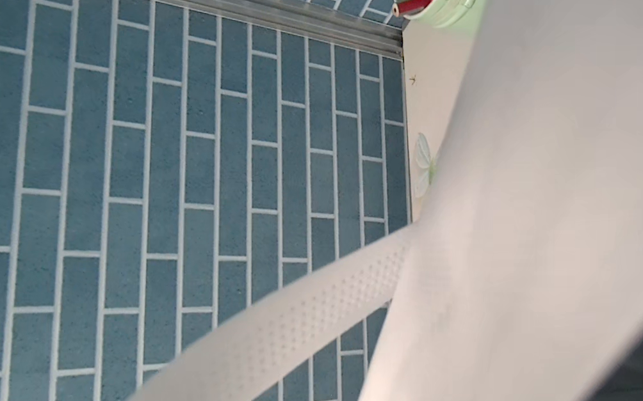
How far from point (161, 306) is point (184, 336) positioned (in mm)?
44

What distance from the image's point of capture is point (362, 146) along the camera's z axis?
0.699 meters

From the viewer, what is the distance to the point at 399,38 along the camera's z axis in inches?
28.94

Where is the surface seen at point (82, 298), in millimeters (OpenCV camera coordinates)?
(-269, 110, 543)

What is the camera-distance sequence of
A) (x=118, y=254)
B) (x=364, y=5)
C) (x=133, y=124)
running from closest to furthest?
1. (x=118, y=254)
2. (x=133, y=124)
3. (x=364, y=5)

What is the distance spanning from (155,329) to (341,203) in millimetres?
294

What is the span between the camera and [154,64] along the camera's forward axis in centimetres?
63.7

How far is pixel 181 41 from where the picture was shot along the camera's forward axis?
0.656 m

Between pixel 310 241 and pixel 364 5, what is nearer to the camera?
pixel 310 241

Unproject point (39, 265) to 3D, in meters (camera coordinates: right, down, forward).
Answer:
(-0.309, 0.073, 0.541)

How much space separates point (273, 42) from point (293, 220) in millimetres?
253

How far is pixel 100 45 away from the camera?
62.4cm

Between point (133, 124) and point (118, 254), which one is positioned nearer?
point (118, 254)

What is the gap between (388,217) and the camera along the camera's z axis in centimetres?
68.2

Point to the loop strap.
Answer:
(242, 341)

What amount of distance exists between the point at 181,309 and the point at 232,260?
8.4cm

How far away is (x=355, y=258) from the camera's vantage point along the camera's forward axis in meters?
0.099

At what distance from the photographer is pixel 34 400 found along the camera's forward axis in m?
0.505
